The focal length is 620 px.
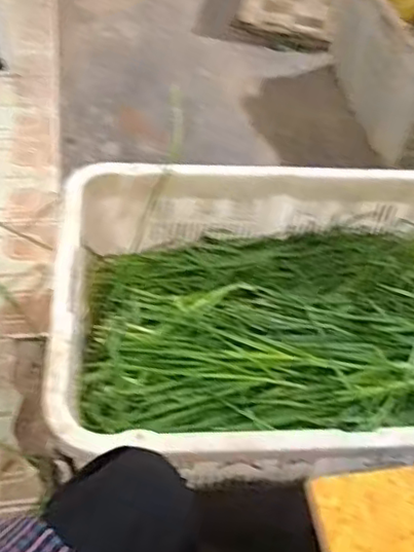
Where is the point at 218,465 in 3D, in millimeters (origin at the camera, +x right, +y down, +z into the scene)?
(13, 218, 737)

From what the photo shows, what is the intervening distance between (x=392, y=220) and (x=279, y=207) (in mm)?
211

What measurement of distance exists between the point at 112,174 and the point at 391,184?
45.8 centimetres

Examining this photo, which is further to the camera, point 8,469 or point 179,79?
point 179,79

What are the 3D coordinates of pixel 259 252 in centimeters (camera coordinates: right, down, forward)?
(8.9, -4.2, 106.2)

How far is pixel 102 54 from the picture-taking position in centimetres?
192.3

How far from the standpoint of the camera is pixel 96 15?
2253 millimetres

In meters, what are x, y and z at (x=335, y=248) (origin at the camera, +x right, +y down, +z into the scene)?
(0.221, -0.050, 1.079)

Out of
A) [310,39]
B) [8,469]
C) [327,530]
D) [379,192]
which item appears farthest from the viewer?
[310,39]

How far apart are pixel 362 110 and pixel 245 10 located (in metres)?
0.807

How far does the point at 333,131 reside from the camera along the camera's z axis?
1.830m

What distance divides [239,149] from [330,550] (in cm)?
133.0

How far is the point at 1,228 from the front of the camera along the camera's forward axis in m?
1.082

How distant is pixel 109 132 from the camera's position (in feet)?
5.409

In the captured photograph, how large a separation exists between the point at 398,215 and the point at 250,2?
149.7cm

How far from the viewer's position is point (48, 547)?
456 millimetres

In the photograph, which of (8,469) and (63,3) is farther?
(63,3)

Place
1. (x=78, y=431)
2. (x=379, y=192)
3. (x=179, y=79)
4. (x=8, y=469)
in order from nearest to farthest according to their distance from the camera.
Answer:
(x=78, y=431)
(x=8, y=469)
(x=379, y=192)
(x=179, y=79)

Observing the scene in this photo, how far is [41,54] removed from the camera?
1.595 metres

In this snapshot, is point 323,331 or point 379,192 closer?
point 323,331

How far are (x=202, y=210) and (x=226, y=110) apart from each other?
944 millimetres

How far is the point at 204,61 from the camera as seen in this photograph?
199.6 centimetres

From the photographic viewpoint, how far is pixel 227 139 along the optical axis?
177.5 centimetres
